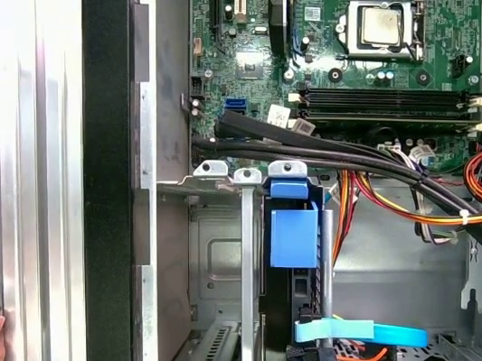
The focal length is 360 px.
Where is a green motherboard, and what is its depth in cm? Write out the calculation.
Location: (233, 62)
Edge pixels: (190, 68), (480, 68)
Apparent size = 480 - 190 = 290 px
Real size ~ 24.6 cm
Depth = focal length * real size / apparent size = 360 * 24.6 / 290 = 30.5 cm
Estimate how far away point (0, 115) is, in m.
0.307
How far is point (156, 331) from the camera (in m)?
0.152
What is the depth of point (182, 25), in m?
0.278
